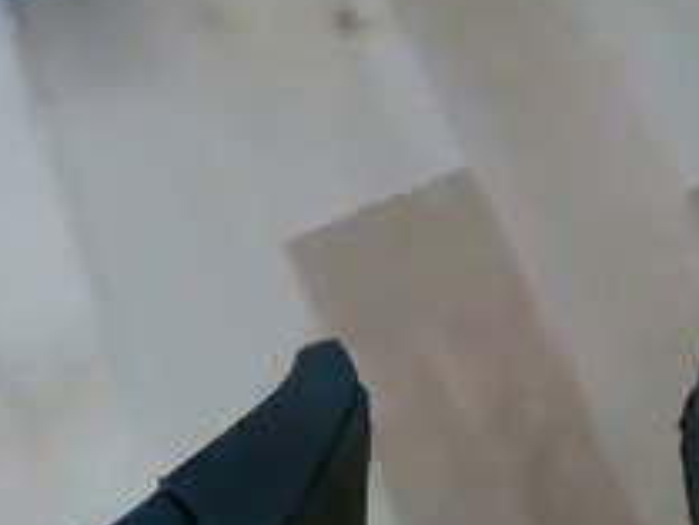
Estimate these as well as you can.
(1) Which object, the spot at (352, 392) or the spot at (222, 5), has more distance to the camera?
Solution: The spot at (222, 5).
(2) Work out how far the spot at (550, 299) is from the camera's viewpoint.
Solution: 240 mm.
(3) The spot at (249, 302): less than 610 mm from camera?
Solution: Yes.
